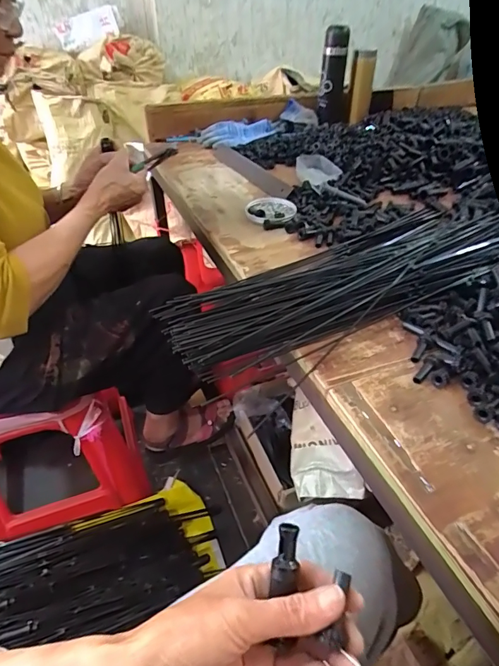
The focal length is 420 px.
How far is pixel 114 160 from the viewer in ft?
2.203

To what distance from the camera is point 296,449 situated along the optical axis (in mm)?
907

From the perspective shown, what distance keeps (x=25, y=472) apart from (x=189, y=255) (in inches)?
30.30

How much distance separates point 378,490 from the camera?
38.9 cm

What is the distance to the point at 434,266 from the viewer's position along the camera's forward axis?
1.781ft

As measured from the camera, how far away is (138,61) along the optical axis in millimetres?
1902

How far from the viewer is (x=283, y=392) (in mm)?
1132

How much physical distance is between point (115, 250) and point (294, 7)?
7.201ft

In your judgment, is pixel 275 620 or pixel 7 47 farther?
pixel 7 47

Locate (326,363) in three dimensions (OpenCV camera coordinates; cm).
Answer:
(8.6, 3.4, 47.3)

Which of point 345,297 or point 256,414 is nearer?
point 345,297

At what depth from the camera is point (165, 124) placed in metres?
1.025

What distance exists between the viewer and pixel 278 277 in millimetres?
582

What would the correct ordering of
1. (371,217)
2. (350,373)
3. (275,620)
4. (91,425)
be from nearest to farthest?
(275,620) < (350,373) < (371,217) < (91,425)

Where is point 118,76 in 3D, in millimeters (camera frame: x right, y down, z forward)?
(-583, -1143, 1872)

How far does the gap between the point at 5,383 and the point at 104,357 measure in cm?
15.9

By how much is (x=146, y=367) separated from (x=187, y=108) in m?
0.648

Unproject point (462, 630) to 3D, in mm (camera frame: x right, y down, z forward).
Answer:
(443, 621, 877)

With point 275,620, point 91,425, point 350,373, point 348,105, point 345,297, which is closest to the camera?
point 275,620

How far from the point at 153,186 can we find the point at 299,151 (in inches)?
16.78

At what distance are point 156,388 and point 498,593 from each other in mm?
1107

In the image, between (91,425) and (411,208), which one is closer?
(411,208)

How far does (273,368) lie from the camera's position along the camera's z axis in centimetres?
103.3
